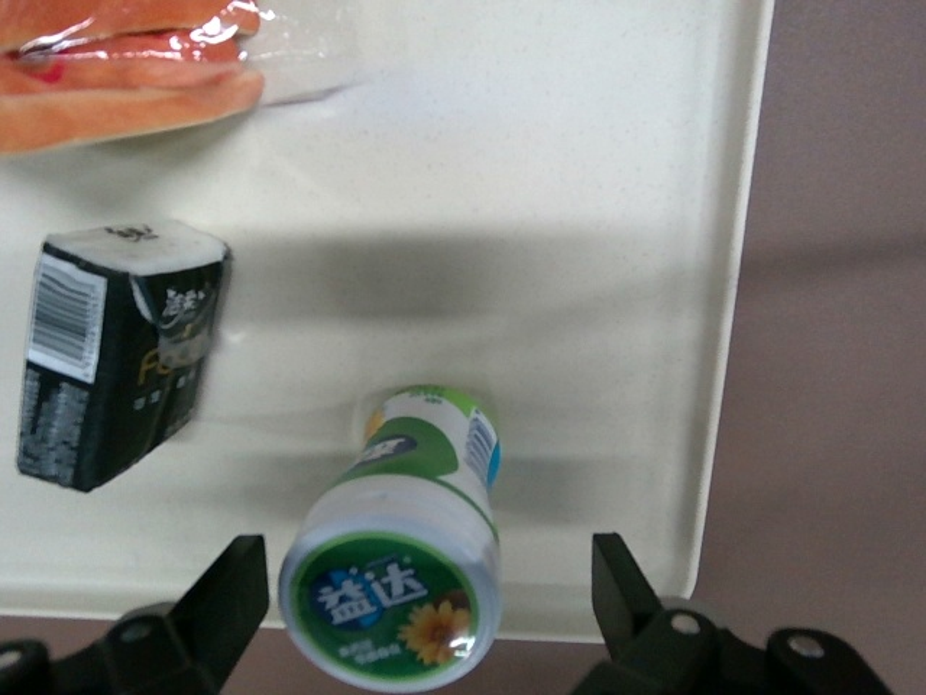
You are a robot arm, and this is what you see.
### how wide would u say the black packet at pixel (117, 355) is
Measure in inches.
I'd estimate 2.1 in.

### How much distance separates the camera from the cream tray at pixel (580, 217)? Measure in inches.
7.1 in, roughly.

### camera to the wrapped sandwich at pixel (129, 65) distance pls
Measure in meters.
About 0.132 m.

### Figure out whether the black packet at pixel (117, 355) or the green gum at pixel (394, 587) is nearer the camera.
The green gum is in front.

